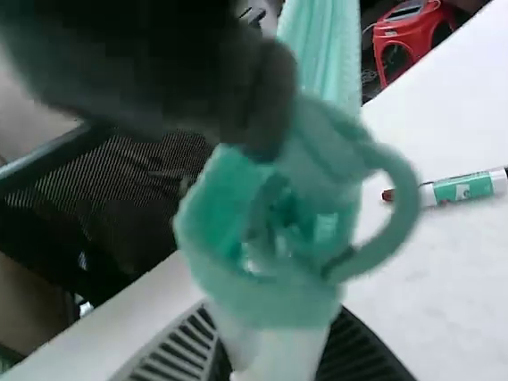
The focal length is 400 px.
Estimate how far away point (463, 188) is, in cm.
33.0
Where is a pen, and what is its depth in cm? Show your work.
Position in the image: (486, 183)
Opposite edges: (479, 172), (484, 196)
Apparent span = √((484 − 479)² + (196 − 172)²) = 25 px
True span ≈ 2.0 cm
Distance = focal length × true span / apparent span = 400 × 2.0 / 25 = 32.0 cm
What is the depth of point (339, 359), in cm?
10.0
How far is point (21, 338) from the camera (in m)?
1.043
